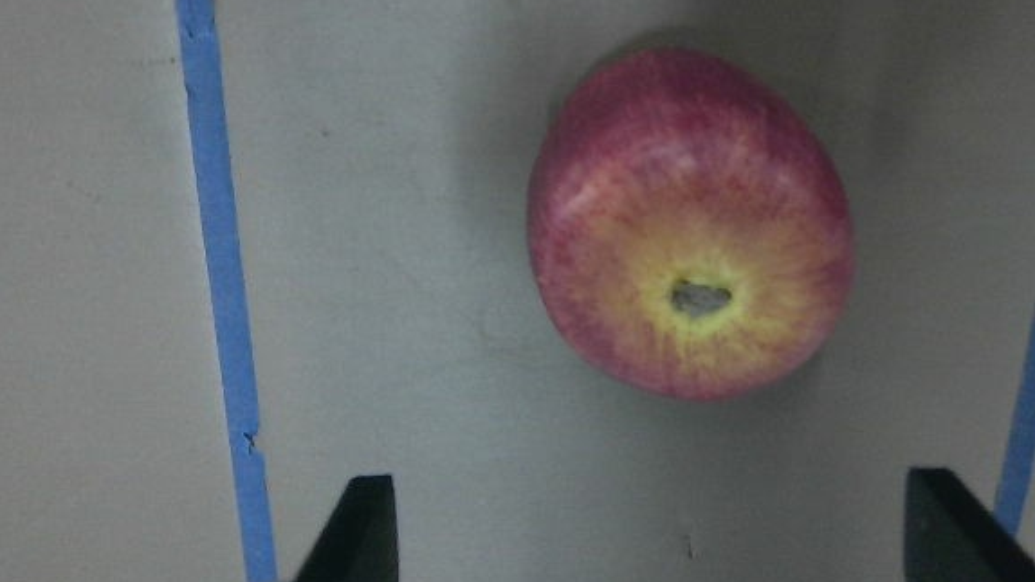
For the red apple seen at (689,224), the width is 7.4 cm.
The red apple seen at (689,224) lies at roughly 16.9 cm from the camera.
